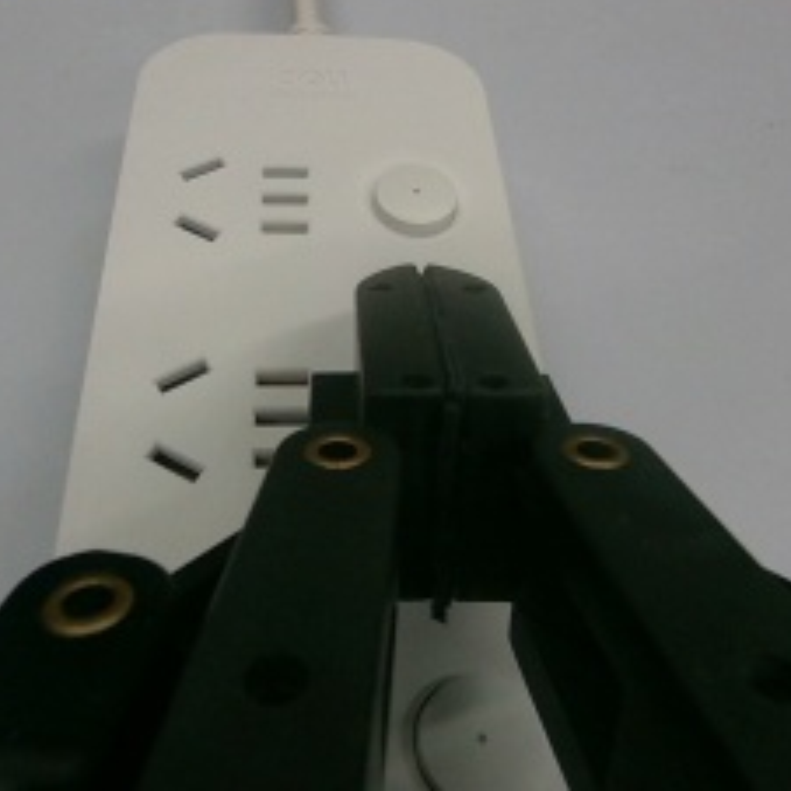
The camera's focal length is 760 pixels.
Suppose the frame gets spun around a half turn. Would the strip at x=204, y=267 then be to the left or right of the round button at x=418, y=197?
right
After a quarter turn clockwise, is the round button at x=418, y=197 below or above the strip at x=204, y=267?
below
